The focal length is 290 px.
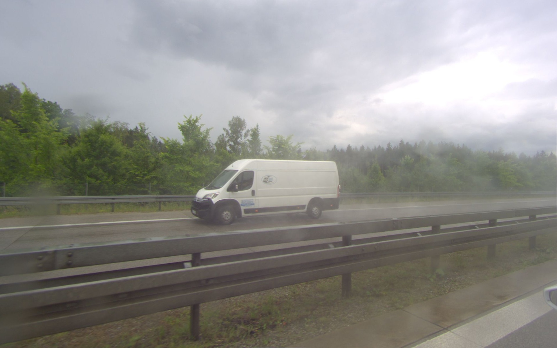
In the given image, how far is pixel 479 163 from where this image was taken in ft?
122

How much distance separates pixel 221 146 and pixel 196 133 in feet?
6.41

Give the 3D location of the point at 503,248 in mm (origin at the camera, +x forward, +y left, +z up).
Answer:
(6548, -5108, -1598)

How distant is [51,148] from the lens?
1477 centimetres

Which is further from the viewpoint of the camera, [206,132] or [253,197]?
[206,132]

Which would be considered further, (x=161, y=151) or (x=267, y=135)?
(x=267, y=135)

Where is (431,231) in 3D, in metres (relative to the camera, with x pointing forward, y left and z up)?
(4.68, -2.48, -0.87)

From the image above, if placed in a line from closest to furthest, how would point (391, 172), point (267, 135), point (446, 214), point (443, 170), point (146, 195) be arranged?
point (446, 214) → point (146, 195) → point (267, 135) → point (391, 172) → point (443, 170)

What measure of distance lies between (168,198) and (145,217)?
3.45 m

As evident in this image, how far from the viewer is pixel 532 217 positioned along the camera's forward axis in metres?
6.43

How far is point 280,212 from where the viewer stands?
11.7m

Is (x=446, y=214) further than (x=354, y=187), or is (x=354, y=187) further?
(x=354, y=187)

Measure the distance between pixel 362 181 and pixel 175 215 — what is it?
8.65 meters

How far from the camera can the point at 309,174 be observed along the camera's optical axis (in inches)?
483

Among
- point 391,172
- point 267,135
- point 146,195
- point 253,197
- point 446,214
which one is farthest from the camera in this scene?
point 391,172

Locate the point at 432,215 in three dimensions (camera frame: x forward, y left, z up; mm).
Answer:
(4698, -2499, -628)

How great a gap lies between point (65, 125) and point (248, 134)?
10.8 metres

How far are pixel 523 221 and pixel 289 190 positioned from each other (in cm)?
743

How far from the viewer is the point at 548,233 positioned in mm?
8587

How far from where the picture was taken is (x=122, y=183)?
1662cm

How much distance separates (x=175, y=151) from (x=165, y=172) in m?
1.60

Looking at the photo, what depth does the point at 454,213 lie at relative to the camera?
16.7 ft

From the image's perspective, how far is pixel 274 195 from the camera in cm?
1136
